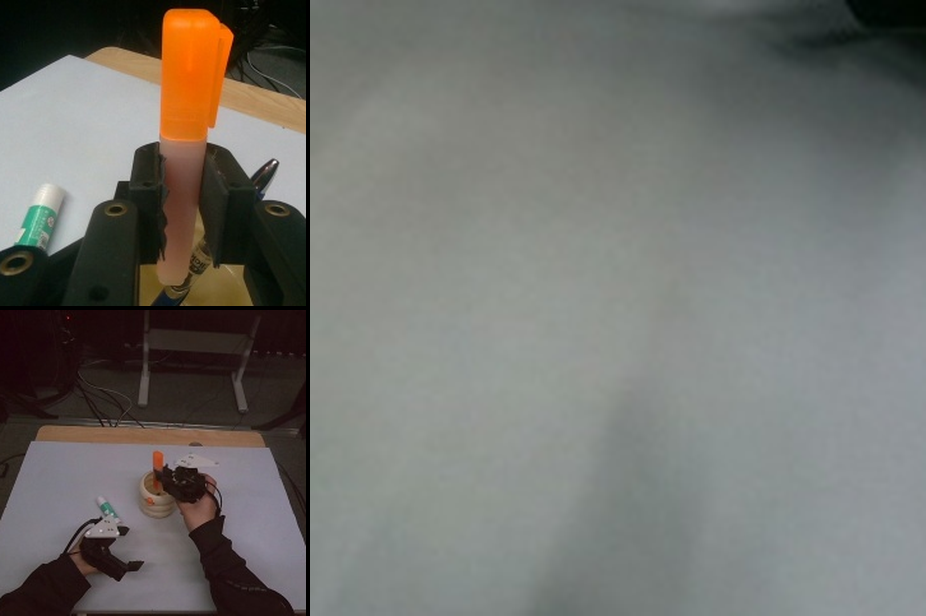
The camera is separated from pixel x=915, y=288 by 22cm.
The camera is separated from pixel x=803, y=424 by 18cm.
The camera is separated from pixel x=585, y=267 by 19cm.
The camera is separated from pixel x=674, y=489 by 17cm.
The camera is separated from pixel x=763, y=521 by 17cm.
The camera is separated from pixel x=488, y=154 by 20cm.
